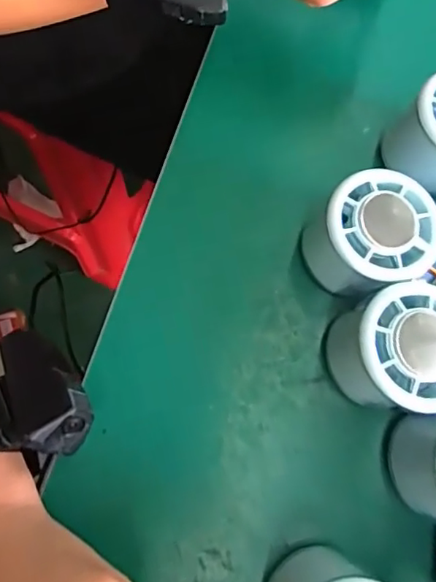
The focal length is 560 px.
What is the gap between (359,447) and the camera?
1.014 feet

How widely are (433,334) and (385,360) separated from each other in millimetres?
24

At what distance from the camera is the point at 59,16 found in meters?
0.340

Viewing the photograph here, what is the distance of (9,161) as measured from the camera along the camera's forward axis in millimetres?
1102

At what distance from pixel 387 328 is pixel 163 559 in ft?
0.520

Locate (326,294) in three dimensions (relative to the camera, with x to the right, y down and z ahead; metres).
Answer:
(0.062, -0.001, 0.323)

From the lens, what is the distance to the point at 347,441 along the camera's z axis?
0.310 metres

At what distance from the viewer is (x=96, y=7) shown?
0.337 meters

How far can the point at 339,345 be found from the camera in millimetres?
312

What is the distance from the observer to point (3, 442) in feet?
0.921

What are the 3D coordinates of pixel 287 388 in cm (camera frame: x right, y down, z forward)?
(3.7, 4.9, 31.4)

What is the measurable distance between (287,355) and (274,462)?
2.14 inches

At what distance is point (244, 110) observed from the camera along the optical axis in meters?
0.374

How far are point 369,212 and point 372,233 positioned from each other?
0.034 ft

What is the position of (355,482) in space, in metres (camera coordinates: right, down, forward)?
(0.070, 0.094, 0.305)

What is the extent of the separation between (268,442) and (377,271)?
10.8 centimetres

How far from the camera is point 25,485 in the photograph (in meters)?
0.281
